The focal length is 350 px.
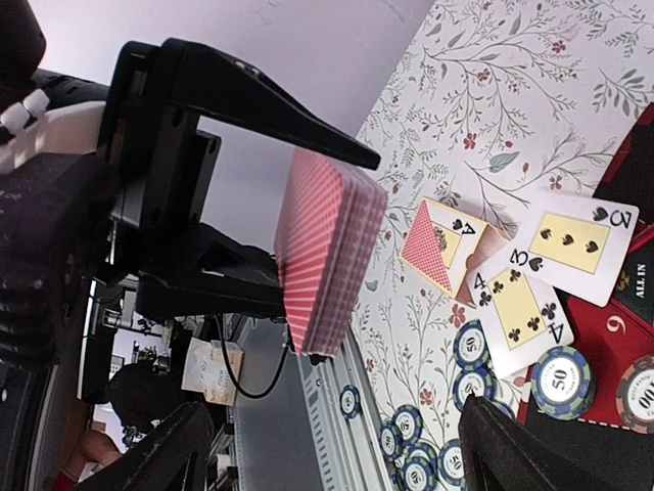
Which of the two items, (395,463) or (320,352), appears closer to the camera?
(320,352)

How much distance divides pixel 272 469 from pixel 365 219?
56.9 cm

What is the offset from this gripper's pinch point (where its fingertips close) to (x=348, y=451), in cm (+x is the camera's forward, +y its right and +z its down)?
(25.2, 2.1, 18.2)

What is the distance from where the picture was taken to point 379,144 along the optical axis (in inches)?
18.04

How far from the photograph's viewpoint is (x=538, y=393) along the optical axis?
168 millimetres

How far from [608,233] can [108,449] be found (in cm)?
106.2

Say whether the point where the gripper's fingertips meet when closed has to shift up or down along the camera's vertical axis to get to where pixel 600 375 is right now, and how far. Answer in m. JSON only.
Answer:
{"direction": "down", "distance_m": 0.025}

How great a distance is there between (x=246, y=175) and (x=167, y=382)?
276.8 cm

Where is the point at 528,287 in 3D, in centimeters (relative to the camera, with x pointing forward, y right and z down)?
(21.4, 13.9, 3.1)

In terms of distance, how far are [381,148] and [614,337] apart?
36.4 cm

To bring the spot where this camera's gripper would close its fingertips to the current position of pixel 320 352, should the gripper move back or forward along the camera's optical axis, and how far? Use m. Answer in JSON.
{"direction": "forward", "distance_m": 0.022}

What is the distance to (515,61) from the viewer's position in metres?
0.26

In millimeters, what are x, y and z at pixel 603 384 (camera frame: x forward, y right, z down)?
(148, 160, 82)

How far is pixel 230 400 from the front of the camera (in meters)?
0.75

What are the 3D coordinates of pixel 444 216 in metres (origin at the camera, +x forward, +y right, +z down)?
(0.284, 0.098, -0.023)

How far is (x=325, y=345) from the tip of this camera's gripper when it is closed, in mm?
28

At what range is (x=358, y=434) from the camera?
0.34 meters

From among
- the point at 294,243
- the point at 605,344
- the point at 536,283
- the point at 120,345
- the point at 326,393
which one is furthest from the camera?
the point at 120,345

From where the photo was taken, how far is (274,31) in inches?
18.07

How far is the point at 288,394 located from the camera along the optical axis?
0.51 metres

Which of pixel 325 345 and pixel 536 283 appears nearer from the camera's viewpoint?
pixel 325 345

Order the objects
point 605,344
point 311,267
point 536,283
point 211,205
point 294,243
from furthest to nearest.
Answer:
point 211,205 → point 536,283 → point 605,344 → point 294,243 → point 311,267

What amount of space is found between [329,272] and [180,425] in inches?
2.37

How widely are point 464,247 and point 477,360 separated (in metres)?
0.09

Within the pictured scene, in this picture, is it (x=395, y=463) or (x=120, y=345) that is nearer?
(x=395, y=463)

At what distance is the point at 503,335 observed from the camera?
22.3cm

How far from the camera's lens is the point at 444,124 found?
346 millimetres
